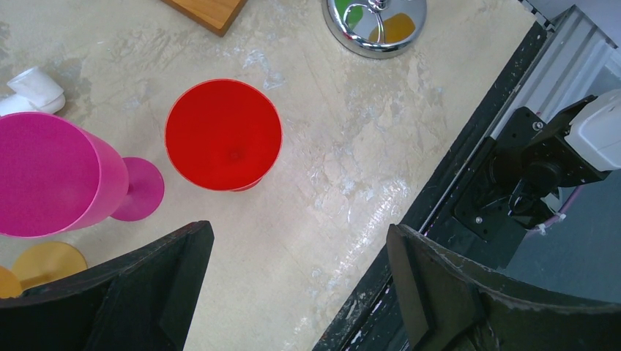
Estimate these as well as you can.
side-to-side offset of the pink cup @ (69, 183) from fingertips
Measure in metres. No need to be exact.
left: 0.21 metres
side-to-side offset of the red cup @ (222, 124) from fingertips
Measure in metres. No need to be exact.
left: 0.08 metres
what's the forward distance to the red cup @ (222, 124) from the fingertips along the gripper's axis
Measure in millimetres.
about 146 millimetres
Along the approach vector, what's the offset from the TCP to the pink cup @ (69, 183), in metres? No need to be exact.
about 0.10 metres
